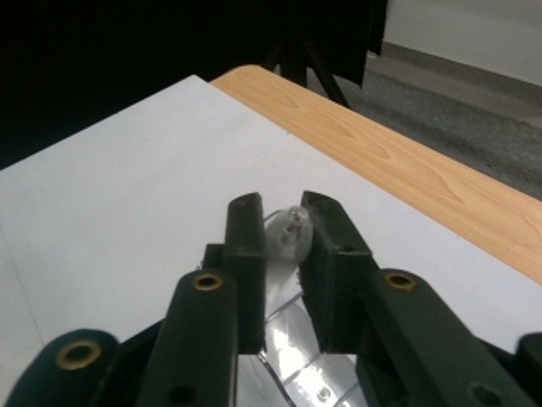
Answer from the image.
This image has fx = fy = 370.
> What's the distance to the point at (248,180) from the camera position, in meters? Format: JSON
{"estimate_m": 0.363}
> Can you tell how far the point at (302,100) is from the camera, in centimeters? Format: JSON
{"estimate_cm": 48.4}
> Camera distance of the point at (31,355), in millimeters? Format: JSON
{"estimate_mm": 259}
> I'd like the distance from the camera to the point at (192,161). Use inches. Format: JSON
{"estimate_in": 15.3}
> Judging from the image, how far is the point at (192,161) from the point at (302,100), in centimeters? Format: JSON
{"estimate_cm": 18.0}
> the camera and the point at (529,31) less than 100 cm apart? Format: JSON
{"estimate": false}
